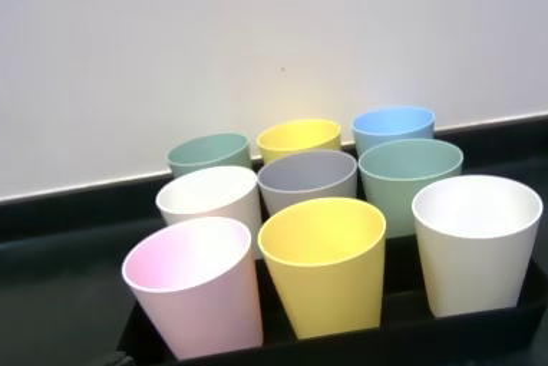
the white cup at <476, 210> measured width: 6.5 cm
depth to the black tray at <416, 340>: 27.3 cm
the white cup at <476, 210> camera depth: 29.9 cm
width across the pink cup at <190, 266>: 6.4 cm
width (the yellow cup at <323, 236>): 6.2 cm
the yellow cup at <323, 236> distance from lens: 30.2 cm
